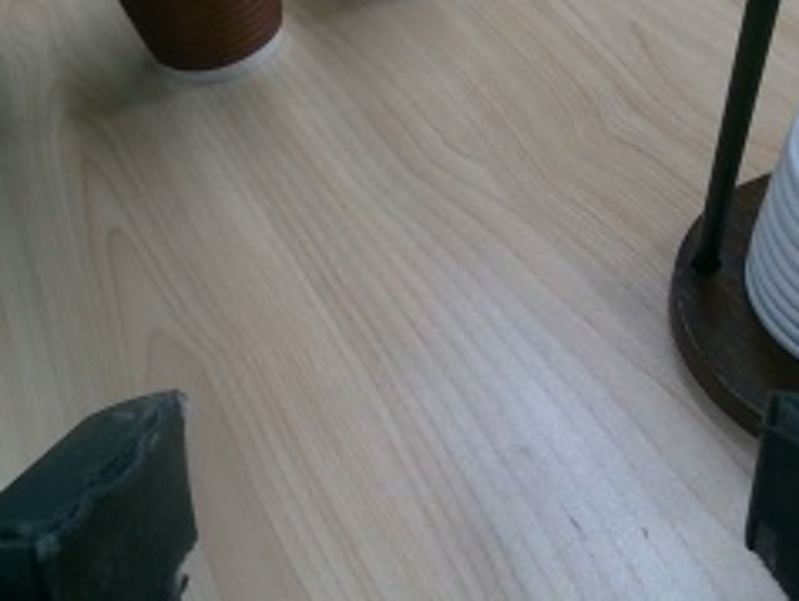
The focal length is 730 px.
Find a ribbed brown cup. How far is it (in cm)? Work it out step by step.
Pixel: (203, 28)
Endpoints: (139, 30), (276, 30)
Span in pixels = 276 - 139 = 137 px
Real span ≈ 5.8 cm
Depth = focal length · real span / span in pixels = 730 · 5.8 / 137 = 30.9 cm
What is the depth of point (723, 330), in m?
0.20
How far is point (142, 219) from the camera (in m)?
0.28
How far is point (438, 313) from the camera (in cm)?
23.4
